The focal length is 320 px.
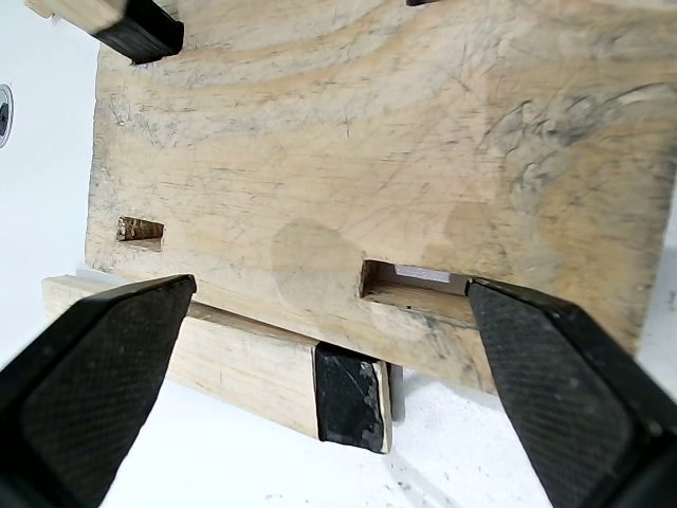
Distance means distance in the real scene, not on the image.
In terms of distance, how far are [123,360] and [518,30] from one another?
0.452 ft

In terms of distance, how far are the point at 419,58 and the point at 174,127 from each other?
11.7 centimetres

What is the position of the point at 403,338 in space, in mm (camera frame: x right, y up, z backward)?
(23, -24, -115)

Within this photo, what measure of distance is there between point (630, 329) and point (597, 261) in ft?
0.068

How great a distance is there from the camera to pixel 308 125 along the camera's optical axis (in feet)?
0.406

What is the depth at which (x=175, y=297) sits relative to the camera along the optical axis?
3.51 inches

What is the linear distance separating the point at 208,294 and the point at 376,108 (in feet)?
0.342

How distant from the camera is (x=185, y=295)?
0.311 feet

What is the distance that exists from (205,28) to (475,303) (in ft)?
0.544

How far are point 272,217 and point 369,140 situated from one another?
1.94 inches

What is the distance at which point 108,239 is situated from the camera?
0.176m

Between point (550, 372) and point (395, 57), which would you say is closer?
point (550, 372)

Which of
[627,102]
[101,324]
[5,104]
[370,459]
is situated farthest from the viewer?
[5,104]

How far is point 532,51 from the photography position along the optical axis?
0.094 m

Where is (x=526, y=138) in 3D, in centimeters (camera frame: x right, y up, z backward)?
(5.6, 4.0, -9.7)

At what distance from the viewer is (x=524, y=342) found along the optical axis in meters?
0.069

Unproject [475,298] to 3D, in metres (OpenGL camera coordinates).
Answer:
(0.038, -0.008, -0.089)

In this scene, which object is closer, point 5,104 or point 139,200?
point 139,200

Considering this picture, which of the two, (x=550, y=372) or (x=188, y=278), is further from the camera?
(x=188, y=278)

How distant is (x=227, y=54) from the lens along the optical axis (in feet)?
0.463

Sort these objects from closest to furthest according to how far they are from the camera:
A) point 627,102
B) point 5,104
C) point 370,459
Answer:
1. point 627,102
2. point 370,459
3. point 5,104

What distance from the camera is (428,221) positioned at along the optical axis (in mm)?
102

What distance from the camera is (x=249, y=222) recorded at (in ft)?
0.457
